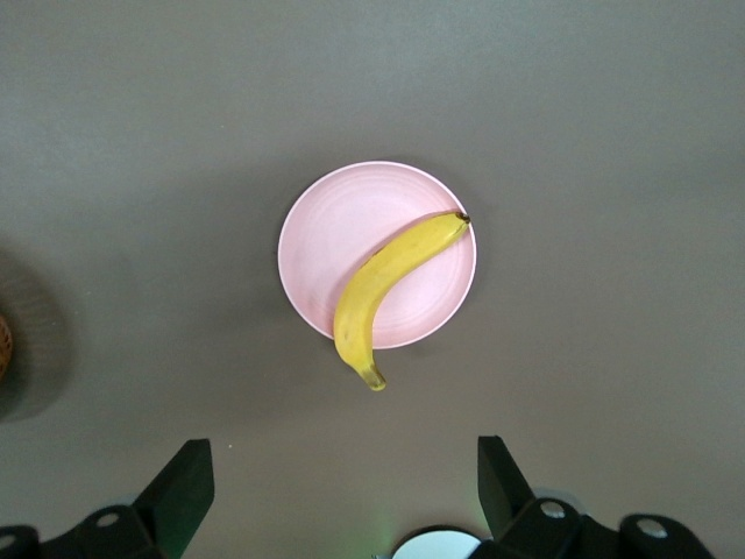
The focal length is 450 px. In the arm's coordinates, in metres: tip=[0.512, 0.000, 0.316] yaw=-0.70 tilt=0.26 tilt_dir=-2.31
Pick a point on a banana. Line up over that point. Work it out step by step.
Banana: pixel (425, 239)
Spot straight below the gripper: (363, 227)
Error right in the image: about 0.059 m
Error up in the image: about -0.004 m
Image right, in the arm's axes = (cos(yaw), sin(yaw)) = (cos(-0.70), sin(-0.70)) = (0.765, -0.644)
Image up, in the arm's axes = (-sin(yaw), cos(yaw)) = (0.644, 0.765)
Move = error right * image right + error up * image up = 0.059 * (0.765, -0.644) + (-0.004) * (0.644, 0.765) = (0.043, -0.041) m
Goal = tip + move = (0.512, 0.000) + (0.043, -0.041) = (0.555, -0.041) m
Length of the move = sqrt(0.043^2 + (-0.041)^2) = 0.059 m
Lined up before the move (within 0.02 m)? 0.059 >= 0.02, so no
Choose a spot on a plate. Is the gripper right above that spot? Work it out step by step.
Plate: pixel (363, 203)
Spot straight below the gripper: (363, 227)
Error right in the image: about 0.001 m
Error up in the image: about 0.024 m
Image right, in the arm's axes = (cos(yaw), sin(yaw)) = (cos(-0.70), sin(-0.70)) = (0.765, -0.644)
Image up, in the arm's axes = (-sin(yaw), cos(yaw)) = (0.644, 0.765)
Move = error right * image right + error up * image up = 0.001 * (0.765, -0.644) + 0.024 * (0.644, 0.765) = (0.016, 0.018) m
Goal = tip + move = (0.512, 0.000) + (0.016, 0.018) = (0.528, 0.018) m
Length of the move = sqrt(0.016^2 + 0.018^2) = 0.024 m
Lined up (within 0.02 m)? 0.024 >= 0.02, so no
